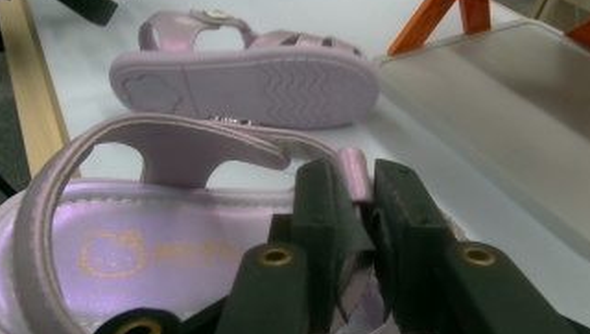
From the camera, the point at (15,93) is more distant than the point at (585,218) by 98 mm.
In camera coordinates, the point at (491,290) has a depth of 60 mm.
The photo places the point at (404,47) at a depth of 359 mm.
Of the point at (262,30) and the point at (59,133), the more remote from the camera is the point at (262,30).
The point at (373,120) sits 310 mm from the camera.
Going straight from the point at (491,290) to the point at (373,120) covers 258 mm.
